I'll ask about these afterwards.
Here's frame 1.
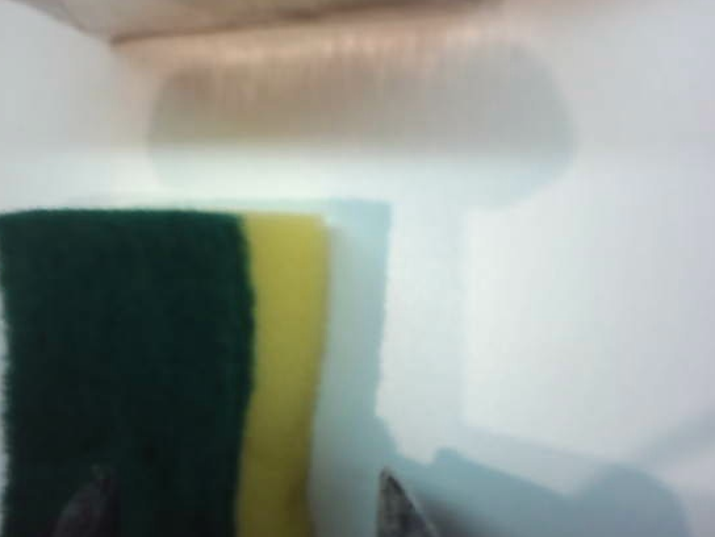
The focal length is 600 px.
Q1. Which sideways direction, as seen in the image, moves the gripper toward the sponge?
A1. Left

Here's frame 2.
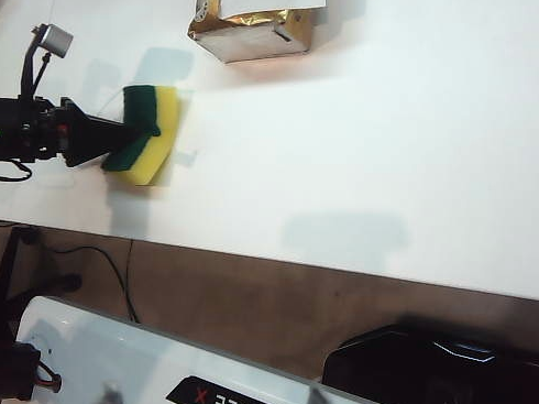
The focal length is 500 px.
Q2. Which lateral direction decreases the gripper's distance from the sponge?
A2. Left

